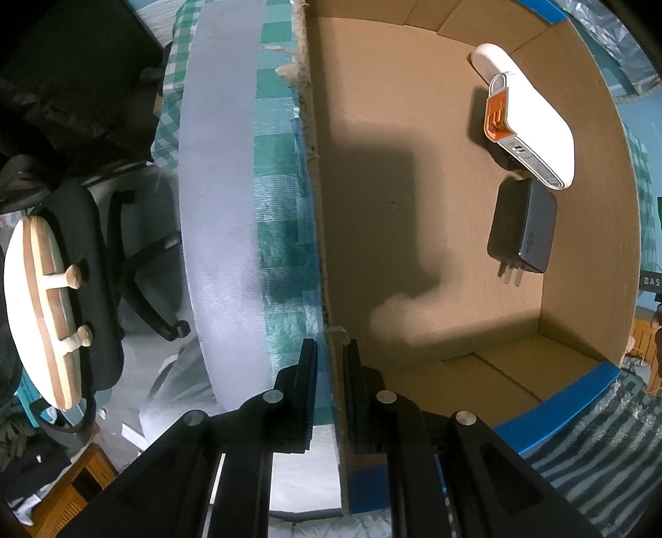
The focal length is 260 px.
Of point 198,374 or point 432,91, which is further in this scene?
point 198,374

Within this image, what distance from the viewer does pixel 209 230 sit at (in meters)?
0.155

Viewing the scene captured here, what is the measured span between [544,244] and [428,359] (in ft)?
0.419

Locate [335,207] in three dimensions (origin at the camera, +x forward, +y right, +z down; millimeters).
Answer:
(162, 3, -39)

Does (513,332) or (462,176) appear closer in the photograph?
(462,176)

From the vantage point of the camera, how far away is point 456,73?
0.159 m

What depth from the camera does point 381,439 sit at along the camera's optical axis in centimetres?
6.2

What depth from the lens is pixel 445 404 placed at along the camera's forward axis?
0.449 feet

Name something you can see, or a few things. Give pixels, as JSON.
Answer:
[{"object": "blue-sided cardboard box", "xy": [554, 421]}]

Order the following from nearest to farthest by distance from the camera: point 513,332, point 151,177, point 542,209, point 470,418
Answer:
point 470,418
point 542,209
point 513,332
point 151,177

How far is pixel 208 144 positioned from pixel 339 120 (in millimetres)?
89

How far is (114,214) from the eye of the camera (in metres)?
0.730

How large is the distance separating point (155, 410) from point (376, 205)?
0.655 m

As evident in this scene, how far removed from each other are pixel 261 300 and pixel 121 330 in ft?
3.990

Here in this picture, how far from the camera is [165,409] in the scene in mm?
458

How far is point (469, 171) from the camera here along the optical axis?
0.558ft

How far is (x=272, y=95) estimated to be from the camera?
0.148 metres

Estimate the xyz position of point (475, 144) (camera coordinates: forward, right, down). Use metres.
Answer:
(0.168, 0.116, -0.101)
